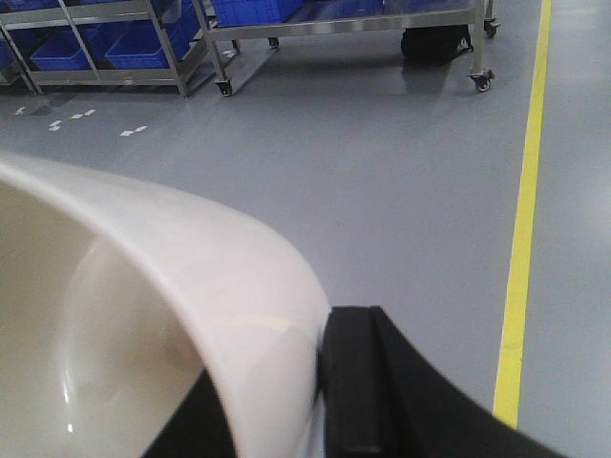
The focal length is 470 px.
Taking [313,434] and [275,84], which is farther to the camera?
[275,84]

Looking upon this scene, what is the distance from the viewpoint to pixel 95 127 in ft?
8.796

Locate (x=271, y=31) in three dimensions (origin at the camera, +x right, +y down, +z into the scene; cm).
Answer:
(-16.1, -89.3, 233.8)

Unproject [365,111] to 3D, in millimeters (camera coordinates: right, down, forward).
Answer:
(288, -482, 2237)

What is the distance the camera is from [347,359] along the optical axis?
0.316 ft

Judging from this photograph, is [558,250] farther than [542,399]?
Yes

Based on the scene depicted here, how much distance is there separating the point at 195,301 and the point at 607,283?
1.469m

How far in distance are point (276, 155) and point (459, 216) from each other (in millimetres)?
864

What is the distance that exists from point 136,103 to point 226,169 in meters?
1.097

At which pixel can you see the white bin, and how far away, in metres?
[144,316], 0.162 metres

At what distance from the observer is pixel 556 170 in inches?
65.47

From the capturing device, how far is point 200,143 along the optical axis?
7.555 feet

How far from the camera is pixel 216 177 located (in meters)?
2.046

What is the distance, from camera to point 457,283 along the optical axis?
137.3 centimetres

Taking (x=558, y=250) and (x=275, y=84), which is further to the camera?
(x=275, y=84)

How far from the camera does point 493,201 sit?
1.606 meters

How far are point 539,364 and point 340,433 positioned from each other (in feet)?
4.098

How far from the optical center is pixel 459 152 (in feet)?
6.057
